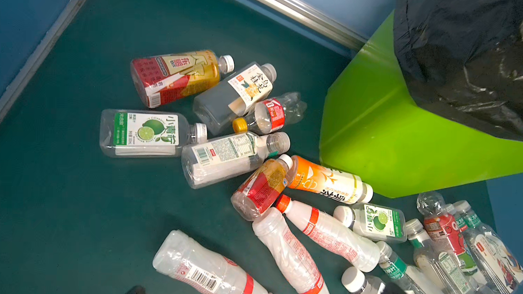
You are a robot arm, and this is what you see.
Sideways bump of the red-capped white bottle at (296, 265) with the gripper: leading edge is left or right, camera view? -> Right
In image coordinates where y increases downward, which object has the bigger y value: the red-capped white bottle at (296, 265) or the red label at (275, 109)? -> The red-capped white bottle
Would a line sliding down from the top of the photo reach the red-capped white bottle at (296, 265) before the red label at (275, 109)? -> No
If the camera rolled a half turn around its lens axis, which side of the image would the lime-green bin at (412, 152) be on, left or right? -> Left
